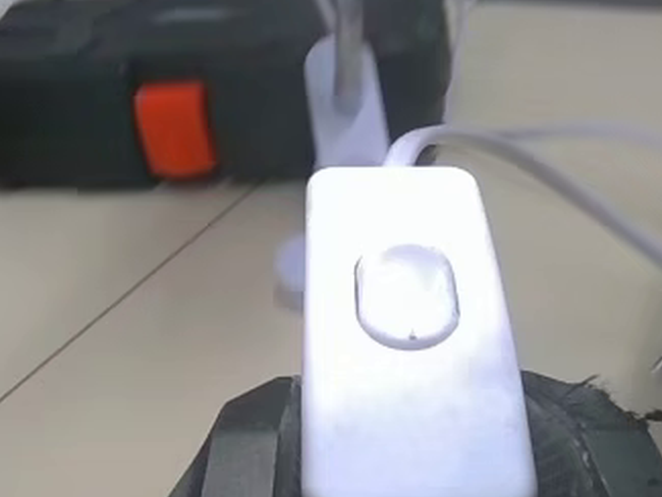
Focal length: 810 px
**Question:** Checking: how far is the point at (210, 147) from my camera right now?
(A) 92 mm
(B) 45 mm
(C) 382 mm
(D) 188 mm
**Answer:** (C) 382 mm

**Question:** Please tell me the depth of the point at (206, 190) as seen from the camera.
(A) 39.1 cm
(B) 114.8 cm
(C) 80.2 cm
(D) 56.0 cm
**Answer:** (A) 39.1 cm

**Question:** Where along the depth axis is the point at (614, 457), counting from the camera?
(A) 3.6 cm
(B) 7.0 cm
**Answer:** (B) 7.0 cm

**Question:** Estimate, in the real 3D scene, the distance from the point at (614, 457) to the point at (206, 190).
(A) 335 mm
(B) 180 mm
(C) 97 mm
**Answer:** (A) 335 mm

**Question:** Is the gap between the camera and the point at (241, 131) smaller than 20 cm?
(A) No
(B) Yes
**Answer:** (A) No

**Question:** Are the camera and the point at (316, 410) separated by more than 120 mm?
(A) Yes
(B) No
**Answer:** (B) No

